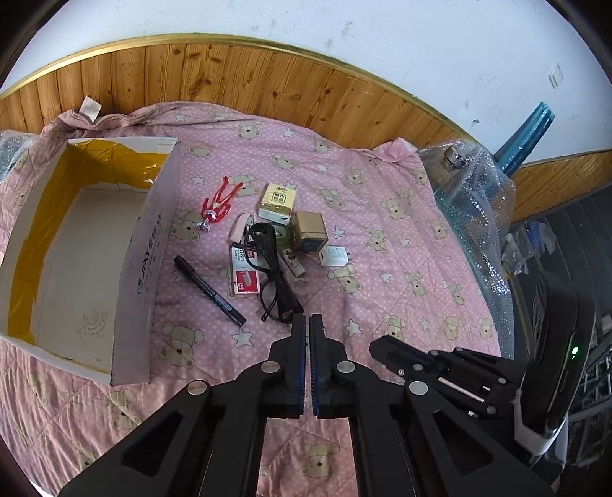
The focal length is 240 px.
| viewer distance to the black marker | 0.298 metres |
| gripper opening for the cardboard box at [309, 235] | 0.053 metres |
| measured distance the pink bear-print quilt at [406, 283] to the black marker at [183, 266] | 0.403 metres |
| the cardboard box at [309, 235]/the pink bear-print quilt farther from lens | The pink bear-print quilt |
